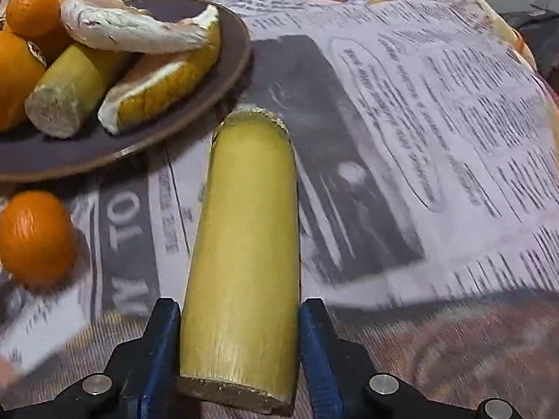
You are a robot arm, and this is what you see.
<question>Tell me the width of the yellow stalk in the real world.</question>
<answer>3.6 centimetres</answer>
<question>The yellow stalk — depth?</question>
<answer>12.3 centimetres</answer>
